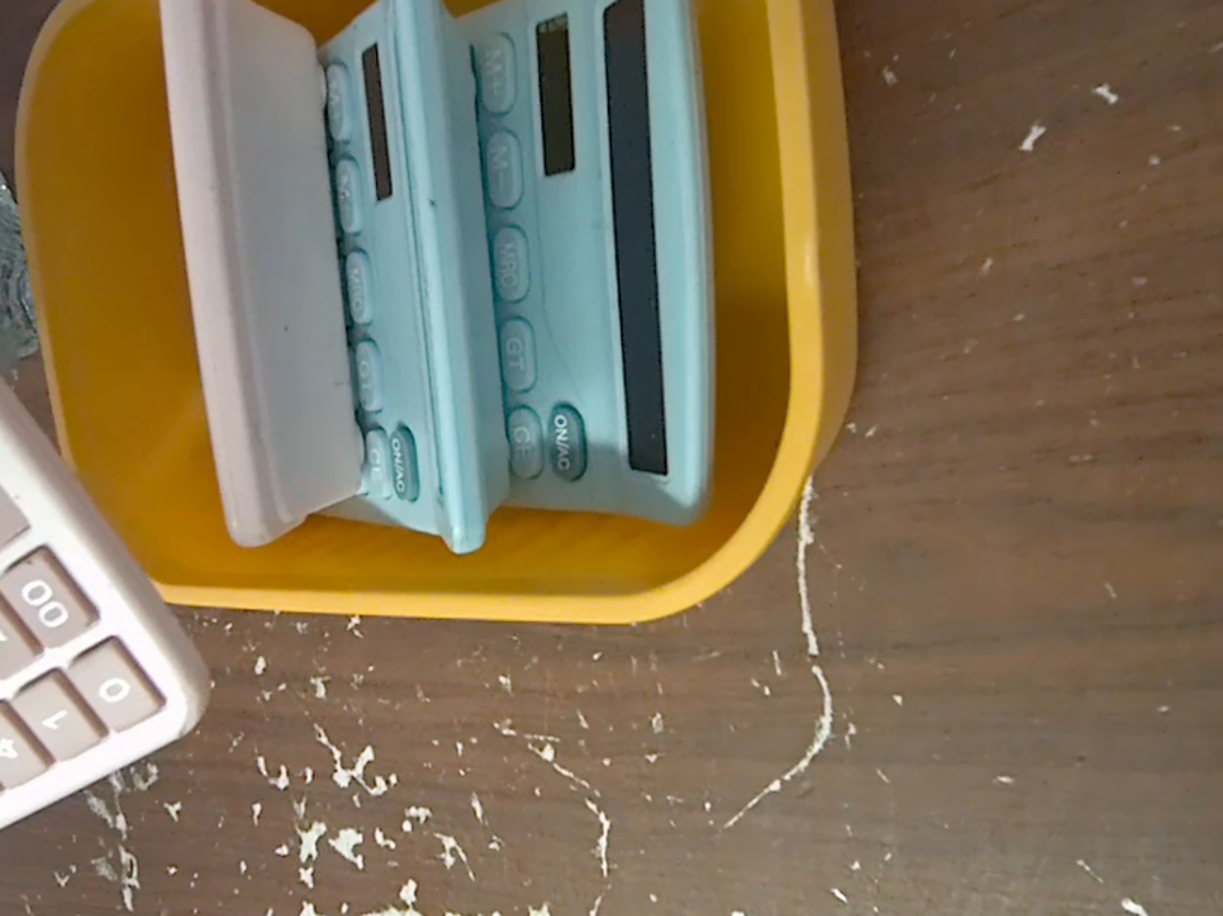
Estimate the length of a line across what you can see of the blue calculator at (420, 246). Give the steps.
Physical size ~ 11.3 cm
Edges: (190, 266), (709, 222)
Size in the image = sqrt((709 - 190)**2 + (266 - 222)**2) = 521 px
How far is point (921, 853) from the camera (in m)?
0.249
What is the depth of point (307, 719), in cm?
37.1
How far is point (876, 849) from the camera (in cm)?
25.5
